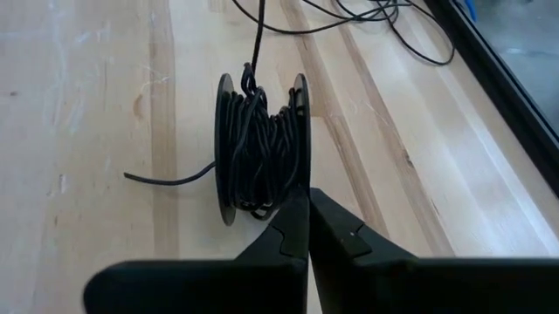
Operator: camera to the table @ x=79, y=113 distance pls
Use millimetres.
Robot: 150 mm
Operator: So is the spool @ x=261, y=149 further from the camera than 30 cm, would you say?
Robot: no
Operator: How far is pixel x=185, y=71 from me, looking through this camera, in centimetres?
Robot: 18.5 cm
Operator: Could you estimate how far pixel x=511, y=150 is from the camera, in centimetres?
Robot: 25.6 cm
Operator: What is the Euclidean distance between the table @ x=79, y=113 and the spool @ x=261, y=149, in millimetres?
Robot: 107 mm
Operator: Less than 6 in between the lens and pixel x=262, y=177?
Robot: yes
